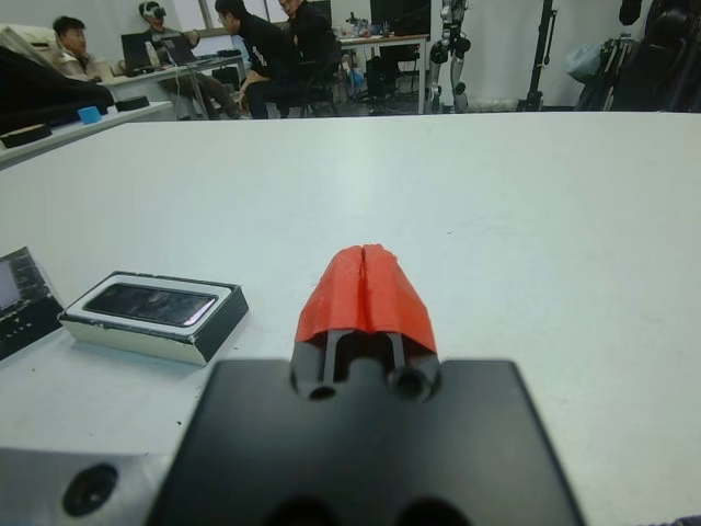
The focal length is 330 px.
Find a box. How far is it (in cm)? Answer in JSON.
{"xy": [193, 340], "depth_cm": 17.3}
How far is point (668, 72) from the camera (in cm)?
134.6
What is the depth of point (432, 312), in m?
0.20
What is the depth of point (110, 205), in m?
0.39
